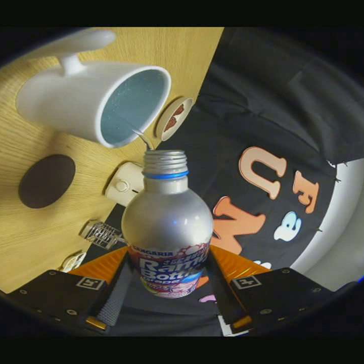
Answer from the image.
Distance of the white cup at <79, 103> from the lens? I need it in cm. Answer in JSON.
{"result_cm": 6.7}
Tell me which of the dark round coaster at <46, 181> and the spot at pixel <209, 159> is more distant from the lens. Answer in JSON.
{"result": "spot at pixel <209, 159>"}
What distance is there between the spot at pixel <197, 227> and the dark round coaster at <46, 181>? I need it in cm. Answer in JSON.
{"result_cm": 20.5}
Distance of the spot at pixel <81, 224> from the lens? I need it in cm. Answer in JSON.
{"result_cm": 38.1}
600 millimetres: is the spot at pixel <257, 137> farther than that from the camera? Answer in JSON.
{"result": true}
